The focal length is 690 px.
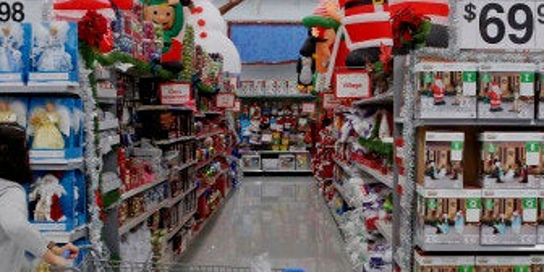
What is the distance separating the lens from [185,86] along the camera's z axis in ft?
22.7

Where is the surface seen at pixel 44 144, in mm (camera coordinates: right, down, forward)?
(-1208, 50, 3703)

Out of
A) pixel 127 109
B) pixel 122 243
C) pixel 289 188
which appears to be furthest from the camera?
pixel 289 188

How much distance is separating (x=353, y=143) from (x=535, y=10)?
4298mm

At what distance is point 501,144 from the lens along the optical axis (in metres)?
3.67

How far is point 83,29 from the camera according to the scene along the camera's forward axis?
3.85 metres

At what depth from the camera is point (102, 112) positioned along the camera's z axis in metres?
4.60

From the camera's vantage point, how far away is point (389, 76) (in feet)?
17.6

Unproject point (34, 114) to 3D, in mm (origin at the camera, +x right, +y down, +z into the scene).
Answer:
(-1281, -115, 3778)

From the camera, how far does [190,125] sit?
911cm

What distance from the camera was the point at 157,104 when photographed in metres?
7.21

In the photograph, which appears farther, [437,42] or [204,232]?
[204,232]

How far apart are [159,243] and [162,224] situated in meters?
0.59

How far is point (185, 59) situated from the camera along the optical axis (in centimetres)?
785

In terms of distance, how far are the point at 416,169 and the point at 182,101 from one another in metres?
3.46

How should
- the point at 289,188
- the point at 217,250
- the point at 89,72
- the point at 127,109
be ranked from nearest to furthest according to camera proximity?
the point at 89,72 → the point at 127,109 → the point at 217,250 → the point at 289,188

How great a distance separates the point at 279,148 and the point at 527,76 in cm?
1590

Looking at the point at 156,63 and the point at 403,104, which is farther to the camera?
the point at 156,63

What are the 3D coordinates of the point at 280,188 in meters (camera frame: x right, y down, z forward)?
(0.21, 1.22, 15.89)

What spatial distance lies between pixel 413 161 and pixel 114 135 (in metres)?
2.01

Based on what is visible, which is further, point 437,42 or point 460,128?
point 437,42

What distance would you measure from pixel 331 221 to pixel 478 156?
272 inches

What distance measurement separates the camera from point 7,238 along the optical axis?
2.76 meters
